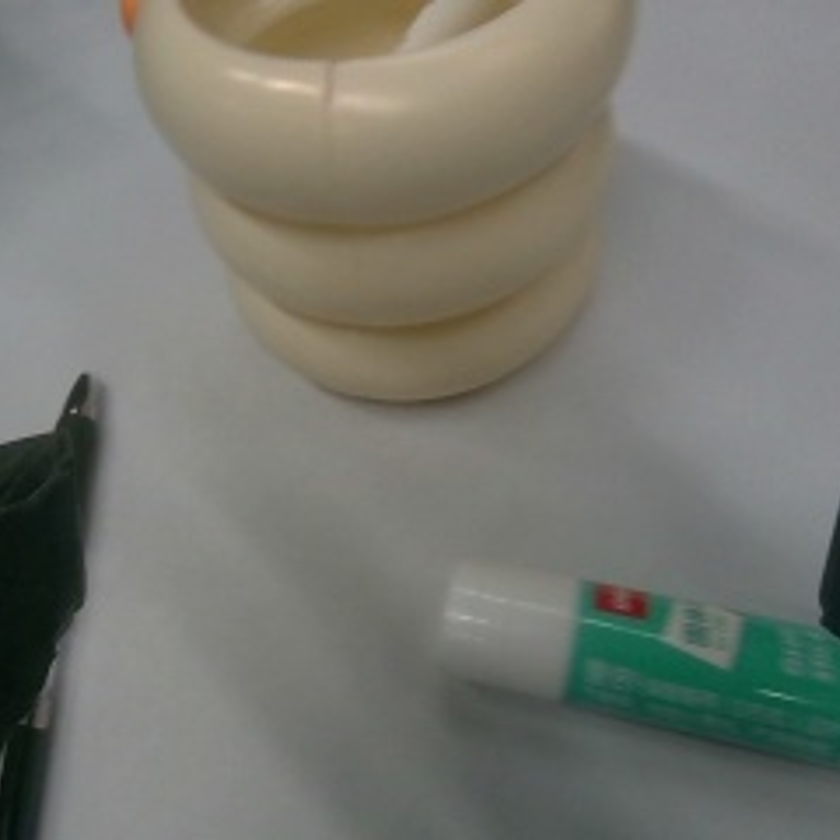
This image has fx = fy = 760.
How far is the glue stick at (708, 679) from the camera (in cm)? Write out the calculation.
Real size ≈ 2.4 cm
Endpoints: (696, 732), (724, 609)
Apparent size = sqrt((724 - 696)^2 + (732 - 609)^2) = 126 px
Distance = focal length * real size / apparent size = 760 * 2.4 / 126 = 14.5 cm
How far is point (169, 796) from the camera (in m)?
0.17
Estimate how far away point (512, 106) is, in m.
0.13
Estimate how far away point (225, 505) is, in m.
0.20
